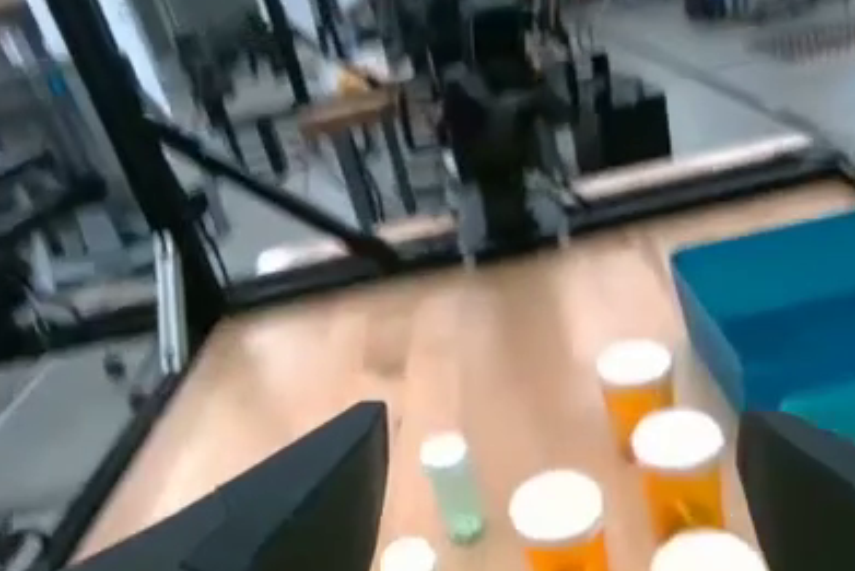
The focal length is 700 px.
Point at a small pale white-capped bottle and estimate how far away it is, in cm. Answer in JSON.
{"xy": [447, 464], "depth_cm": 38.8}
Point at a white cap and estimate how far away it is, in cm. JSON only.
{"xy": [705, 567], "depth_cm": 28.3}
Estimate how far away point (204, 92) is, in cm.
219.7
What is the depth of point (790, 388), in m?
0.387
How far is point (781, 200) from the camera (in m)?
0.711
